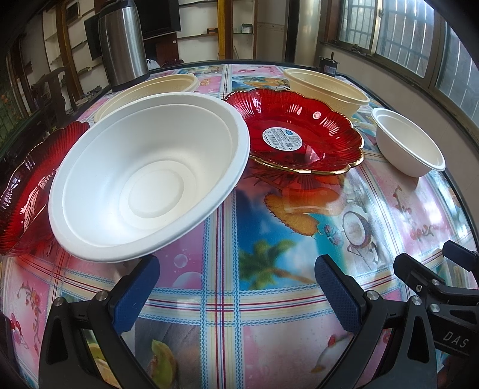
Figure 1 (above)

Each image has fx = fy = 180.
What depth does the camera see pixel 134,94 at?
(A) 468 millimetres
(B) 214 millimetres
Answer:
B
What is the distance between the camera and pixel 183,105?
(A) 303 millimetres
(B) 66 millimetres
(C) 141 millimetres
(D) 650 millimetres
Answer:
C
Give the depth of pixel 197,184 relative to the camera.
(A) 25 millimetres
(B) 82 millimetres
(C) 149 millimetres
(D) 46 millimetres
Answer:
C
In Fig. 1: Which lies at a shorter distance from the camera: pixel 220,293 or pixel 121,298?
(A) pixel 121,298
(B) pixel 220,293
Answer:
A
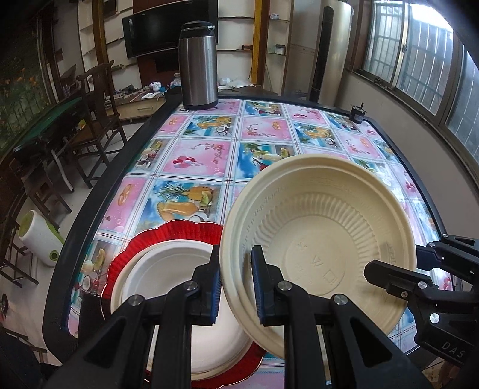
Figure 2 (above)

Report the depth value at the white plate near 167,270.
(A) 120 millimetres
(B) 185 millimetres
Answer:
B
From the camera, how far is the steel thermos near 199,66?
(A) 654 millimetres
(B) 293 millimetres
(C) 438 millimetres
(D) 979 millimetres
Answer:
C
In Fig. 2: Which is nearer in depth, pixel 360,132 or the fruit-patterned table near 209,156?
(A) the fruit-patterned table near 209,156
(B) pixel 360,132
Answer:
A
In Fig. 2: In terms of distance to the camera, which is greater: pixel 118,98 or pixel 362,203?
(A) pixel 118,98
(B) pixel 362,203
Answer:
A
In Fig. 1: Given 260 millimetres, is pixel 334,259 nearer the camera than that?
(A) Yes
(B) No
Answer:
A
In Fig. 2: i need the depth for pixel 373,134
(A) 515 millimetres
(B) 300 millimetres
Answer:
A
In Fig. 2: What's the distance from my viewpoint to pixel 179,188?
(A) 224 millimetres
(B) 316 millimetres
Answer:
B
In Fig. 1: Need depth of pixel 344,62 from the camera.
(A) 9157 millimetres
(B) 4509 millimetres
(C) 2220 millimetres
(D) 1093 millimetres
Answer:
D
